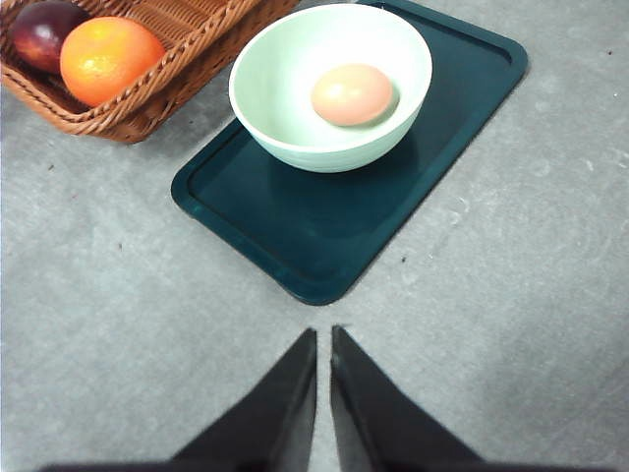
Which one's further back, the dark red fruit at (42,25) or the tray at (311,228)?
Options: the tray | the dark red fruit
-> the dark red fruit
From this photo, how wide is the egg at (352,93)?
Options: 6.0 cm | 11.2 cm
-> 6.0 cm
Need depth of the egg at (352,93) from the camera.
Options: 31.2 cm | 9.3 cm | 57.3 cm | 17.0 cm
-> 31.2 cm
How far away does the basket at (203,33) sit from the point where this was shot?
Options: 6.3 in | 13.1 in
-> 13.1 in
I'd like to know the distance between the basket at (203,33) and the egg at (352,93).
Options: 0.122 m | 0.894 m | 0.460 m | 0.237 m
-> 0.122 m
